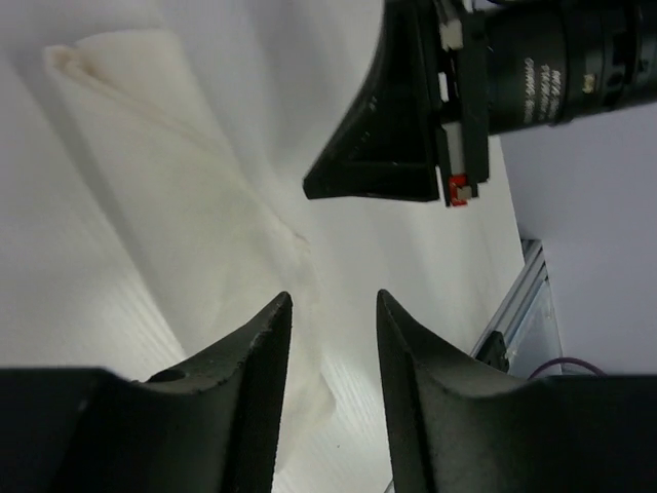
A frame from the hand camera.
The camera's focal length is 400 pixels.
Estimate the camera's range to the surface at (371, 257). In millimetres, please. 358 mm.
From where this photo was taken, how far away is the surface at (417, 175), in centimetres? 22.0 cm, roughly.
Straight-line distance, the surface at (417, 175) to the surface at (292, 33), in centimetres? Around 15.3 cm, point to point.
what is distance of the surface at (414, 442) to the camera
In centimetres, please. Looks like 7.7 cm.
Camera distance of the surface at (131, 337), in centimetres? It's roughly 21.8 cm from the lens.
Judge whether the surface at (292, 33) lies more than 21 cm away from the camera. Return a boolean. True
